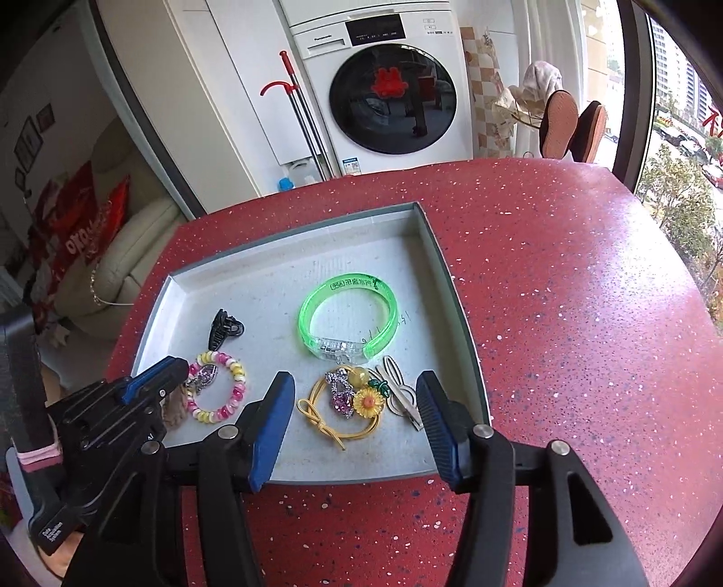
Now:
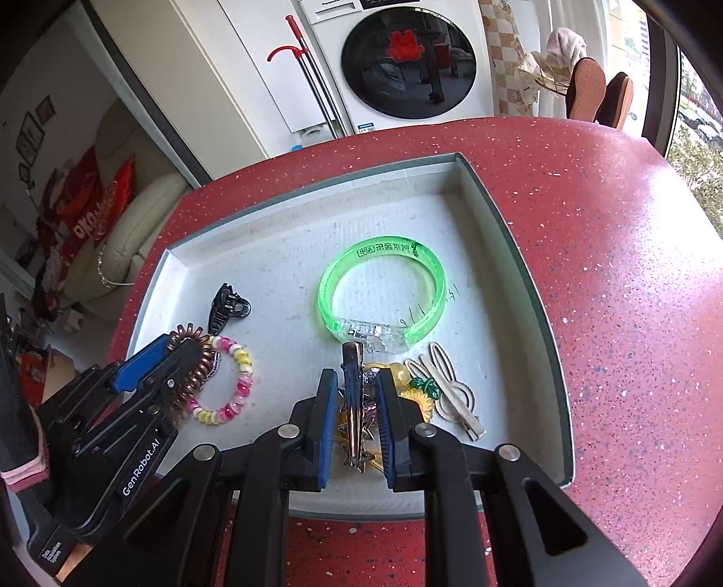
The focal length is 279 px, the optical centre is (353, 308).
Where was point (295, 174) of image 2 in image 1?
[282, 214]
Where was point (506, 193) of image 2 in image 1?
[459, 234]
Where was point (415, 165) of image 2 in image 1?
[381, 213]
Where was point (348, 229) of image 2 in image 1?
[324, 266]
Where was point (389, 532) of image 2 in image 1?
[354, 507]
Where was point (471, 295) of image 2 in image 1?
[418, 319]
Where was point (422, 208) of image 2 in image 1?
[385, 249]
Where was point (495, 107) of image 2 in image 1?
[474, 141]
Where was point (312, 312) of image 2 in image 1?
[294, 333]
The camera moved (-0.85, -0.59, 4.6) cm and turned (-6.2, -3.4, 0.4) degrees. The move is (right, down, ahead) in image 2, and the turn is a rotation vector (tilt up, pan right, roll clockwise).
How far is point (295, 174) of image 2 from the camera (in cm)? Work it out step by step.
Match in image 1: (282, 214)
Lens distortion: too large to triangulate
Depth ≈ 29.3 cm
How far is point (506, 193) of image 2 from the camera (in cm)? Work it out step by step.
Match in image 1: (459, 234)
Lens distortion: too large to triangulate
Depth ≈ 18.5 cm
